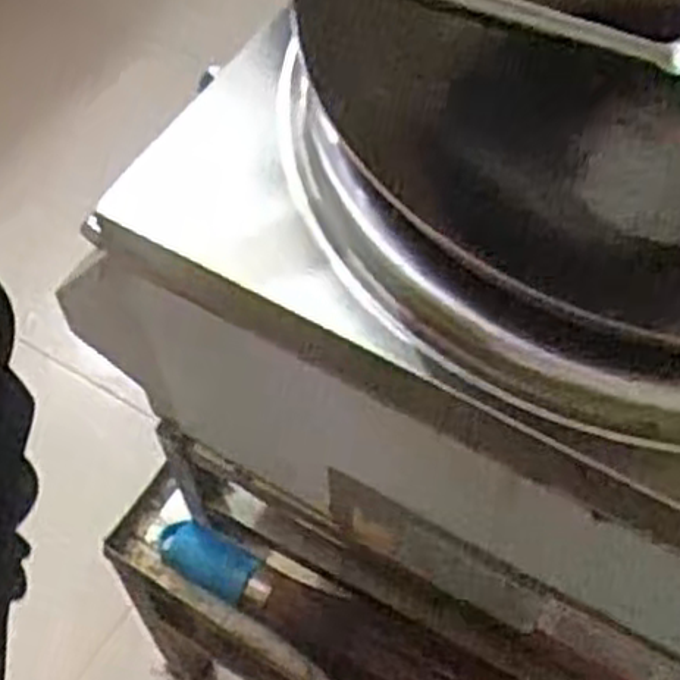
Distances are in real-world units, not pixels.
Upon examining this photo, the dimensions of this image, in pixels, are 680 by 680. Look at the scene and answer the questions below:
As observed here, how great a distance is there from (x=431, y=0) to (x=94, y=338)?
323 mm

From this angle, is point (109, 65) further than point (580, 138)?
Yes

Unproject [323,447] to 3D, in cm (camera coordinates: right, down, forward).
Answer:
(-1.0, 6.6, 65.6)

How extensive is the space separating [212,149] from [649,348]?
30.5 cm

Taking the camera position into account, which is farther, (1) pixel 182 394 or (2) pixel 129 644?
(2) pixel 129 644

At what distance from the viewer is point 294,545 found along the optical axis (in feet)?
2.82

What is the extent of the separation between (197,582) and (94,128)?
1.616 feet

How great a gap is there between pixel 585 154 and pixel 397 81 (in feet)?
0.47

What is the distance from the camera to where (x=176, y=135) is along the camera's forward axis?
0.71 m

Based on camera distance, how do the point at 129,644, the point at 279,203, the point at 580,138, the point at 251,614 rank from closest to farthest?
the point at 279,203 → the point at 580,138 → the point at 251,614 → the point at 129,644

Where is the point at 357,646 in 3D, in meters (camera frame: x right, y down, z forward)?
(0.014, 0.239, 0.821)

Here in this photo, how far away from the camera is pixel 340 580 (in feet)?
2.79

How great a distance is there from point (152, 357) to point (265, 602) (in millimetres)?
264

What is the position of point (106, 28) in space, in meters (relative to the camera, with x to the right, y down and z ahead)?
(-0.224, -0.298, 1.024)

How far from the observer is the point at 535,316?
528 mm

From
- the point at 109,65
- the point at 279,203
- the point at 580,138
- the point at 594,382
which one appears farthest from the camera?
the point at 109,65

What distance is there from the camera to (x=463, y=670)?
2.593 feet

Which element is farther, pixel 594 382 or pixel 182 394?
pixel 182 394

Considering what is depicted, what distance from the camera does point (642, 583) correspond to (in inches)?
22.35

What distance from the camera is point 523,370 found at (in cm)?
52.8

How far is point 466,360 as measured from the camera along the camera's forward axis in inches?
21.09

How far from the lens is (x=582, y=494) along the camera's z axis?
526mm

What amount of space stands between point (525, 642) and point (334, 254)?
36.2 centimetres
